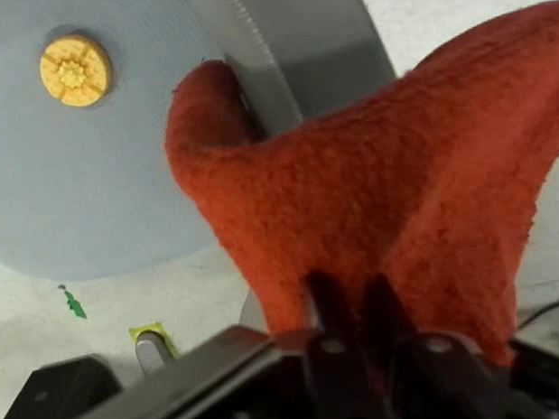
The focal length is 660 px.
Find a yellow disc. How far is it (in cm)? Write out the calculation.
Pixel: (76, 62)
Edge pixels: (75, 34), (75, 106)
Apparent span = 106 - 34 = 72 px
Physical span ≈ 7.3 cm
Distance = focal length × physical span / apparent span = 660 × 7.3 / 72 = 66.9 cm
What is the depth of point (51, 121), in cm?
74.3
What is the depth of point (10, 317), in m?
1.55
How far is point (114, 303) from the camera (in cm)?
147.6
